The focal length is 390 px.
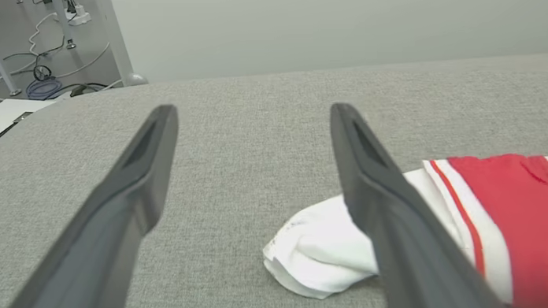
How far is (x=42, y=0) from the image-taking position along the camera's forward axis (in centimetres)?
206.0

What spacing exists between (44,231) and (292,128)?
0.205m

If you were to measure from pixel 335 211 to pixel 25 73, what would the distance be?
1.491 metres

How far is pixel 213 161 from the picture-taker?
305 millimetres

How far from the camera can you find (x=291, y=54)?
659 millimetres

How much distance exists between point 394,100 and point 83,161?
280mm

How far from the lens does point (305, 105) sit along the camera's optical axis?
35.4cm

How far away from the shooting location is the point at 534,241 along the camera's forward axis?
19.5 centimetres

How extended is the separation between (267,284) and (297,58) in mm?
499

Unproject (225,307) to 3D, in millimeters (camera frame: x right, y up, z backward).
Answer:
(-27, -82, -220)

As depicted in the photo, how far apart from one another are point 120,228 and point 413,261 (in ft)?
0.169

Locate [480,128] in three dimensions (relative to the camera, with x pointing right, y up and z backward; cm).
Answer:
(15.7, 2.1, -30.7)

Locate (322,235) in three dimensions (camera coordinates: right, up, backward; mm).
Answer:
(25, -43, -220)

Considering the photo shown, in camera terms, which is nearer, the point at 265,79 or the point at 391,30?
the point at 265,79

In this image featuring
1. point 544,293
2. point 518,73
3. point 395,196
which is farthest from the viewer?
point 518,73

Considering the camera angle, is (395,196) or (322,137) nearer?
(395,196)

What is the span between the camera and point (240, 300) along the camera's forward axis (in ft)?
0.727

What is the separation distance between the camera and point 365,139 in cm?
9.2

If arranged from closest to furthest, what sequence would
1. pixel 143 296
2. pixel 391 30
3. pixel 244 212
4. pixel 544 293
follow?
pixel 544 293 → pixel 143 296 → pixel 244 212 → pixel 391 30

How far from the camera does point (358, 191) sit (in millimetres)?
86

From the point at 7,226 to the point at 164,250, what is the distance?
135 mm

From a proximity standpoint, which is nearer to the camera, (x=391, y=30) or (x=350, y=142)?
(x=350, y=142)

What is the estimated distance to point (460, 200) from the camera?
0.736 ft
